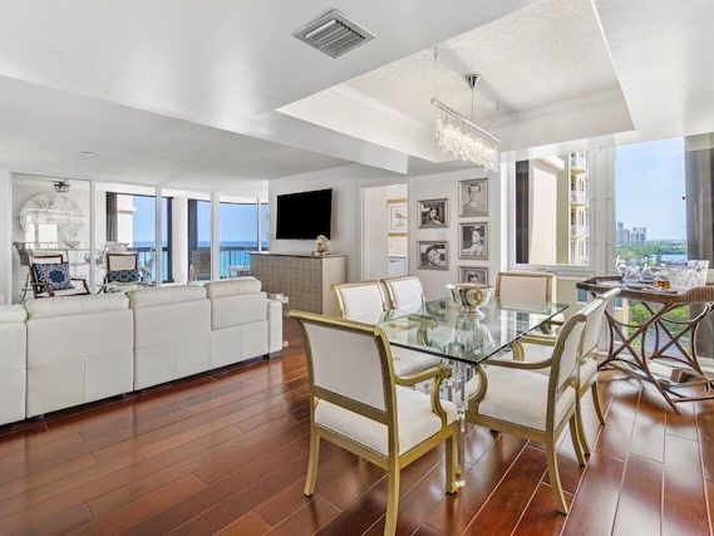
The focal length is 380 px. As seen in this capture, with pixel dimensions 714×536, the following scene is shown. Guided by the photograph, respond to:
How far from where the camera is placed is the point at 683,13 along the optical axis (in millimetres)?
1628

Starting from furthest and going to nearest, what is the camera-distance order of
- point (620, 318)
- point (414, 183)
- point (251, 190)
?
point (251, 190)
point (414, 183)
point (620, 318)

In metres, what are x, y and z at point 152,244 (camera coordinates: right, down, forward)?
(-4.09, -0.48, 7.55)

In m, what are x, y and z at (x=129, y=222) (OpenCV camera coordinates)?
(-4.71, -0.94, 7.82)

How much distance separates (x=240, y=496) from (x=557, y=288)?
3.83m

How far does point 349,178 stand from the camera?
6205mm

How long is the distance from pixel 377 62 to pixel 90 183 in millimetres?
6693

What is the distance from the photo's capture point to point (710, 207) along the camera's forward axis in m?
3.53

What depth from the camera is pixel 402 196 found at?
279 inches

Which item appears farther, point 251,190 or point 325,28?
point 251,190

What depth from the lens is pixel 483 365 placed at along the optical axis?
2.17 meters

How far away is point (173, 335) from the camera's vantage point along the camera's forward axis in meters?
3.23

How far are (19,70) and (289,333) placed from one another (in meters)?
3.79

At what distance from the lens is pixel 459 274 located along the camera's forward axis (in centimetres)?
492

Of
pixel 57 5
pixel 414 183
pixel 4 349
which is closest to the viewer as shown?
pixel 57 5

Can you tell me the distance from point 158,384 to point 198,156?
320 centimetres

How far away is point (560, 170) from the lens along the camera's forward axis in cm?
448

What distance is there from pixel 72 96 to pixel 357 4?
8.96 feet

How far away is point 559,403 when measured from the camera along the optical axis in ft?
6.11

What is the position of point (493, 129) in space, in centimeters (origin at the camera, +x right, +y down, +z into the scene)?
(141, -142, 396)

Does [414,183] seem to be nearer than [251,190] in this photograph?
Yes

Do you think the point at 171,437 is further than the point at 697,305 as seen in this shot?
No

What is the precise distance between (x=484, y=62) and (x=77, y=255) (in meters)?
7.97
